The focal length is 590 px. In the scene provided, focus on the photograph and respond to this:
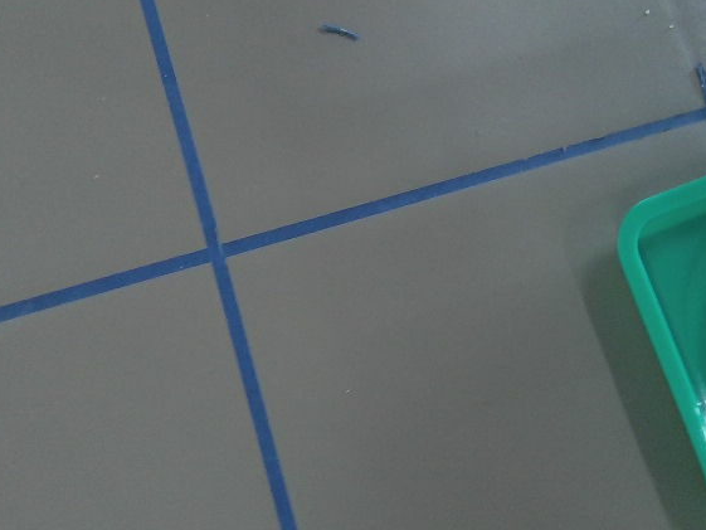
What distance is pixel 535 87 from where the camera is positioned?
0.44 m

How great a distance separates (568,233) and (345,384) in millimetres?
196

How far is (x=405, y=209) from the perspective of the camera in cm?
41.9

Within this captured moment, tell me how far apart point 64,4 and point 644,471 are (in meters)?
0.53

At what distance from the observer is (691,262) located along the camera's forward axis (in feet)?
1.40

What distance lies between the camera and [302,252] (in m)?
0.41

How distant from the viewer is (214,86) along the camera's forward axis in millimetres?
420

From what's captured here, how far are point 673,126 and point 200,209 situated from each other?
0.36 metres

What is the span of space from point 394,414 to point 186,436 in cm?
13.6

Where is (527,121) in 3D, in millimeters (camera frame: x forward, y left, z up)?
(438, -132, 108)

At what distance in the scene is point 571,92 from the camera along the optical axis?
1.460 feet

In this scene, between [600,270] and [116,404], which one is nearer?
[116,404]

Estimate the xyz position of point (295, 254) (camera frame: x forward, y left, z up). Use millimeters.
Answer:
(407, 40, 7)

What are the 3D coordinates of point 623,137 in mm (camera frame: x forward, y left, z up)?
(443, -207, 98)

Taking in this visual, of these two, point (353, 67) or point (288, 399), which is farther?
point (353, 67)

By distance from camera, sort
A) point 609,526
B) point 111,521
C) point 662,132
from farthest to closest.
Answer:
1. point 662,132
2. point 609,526
3. point 111,521

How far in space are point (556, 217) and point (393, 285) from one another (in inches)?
5.23

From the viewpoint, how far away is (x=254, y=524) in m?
0.38

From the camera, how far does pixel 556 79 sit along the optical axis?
445mm

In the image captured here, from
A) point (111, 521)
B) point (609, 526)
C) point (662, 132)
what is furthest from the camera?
point (662, 132)

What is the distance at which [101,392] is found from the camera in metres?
0.38

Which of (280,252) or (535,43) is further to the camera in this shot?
(535,43)

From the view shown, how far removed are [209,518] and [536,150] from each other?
13.45 inches
